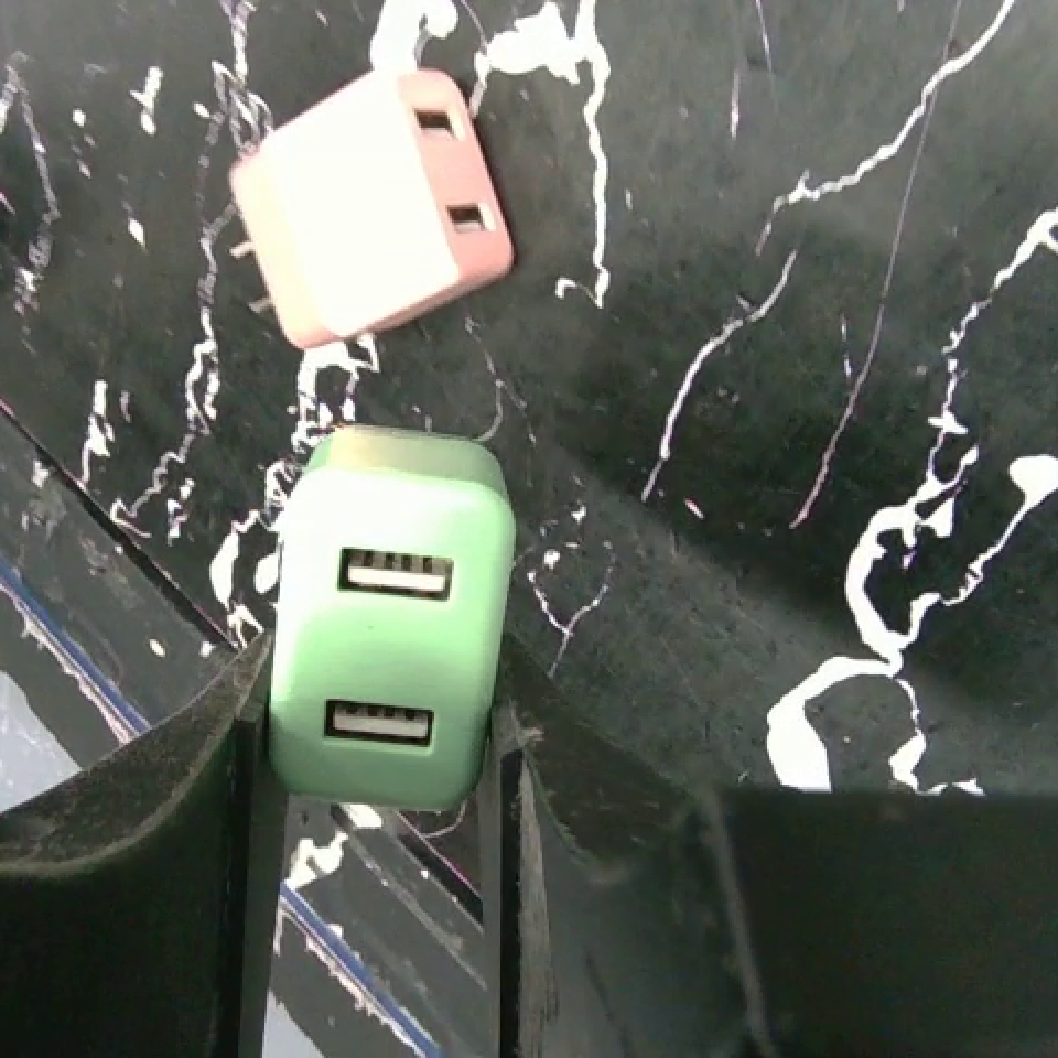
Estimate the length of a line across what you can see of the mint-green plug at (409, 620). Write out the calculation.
Actual size ≈ 2.7 cm
Edge pixels: (275, 604), (501, 631)
Size in pixels = √((501 − 275)² + (631 − 604)²) = 228 px
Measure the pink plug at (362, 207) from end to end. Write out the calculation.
Actual size ≈ 4.9 cm
Edge pixels: (253, 249), (486, 160)
Size in pixels = √((486 − 253)² + (249 − 160)²) = 249 px
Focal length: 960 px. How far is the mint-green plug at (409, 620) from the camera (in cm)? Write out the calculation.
Distance from the camera = focal length × actual size / size in pixels = 960 × 2.7 / 228 = 11.4 cm
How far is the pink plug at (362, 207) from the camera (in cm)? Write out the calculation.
Distance from the camera = focal length × actual size / size in pixels = 960 × 4.9 / 249 = 18.9 cm
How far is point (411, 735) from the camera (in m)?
0.118
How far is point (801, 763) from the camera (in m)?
0.189
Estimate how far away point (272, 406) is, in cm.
24.8
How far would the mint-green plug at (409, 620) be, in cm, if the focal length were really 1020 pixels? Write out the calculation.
Distance from the camera = focal length × actual size / size in pixels = 1020 × 2.7 / 228 = 12.1 cm
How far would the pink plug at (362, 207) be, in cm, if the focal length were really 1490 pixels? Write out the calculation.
Distance from the camera = focal length × actual size / size in pixels = 1490 × 4.9 / 249 = 29.3 cm
